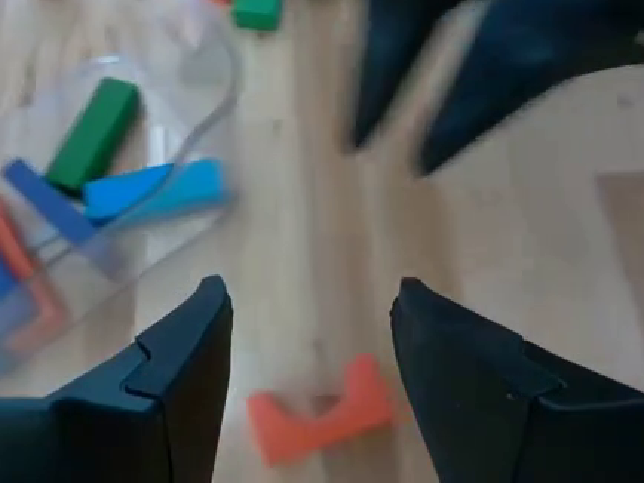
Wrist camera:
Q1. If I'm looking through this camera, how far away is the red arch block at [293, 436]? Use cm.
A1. 20.3 cm

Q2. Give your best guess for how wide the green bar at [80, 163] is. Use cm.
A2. 2.9 cm

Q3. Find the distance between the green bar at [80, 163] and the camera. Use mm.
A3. 272 mm

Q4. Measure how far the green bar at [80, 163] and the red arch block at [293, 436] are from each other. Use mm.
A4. 183 mm

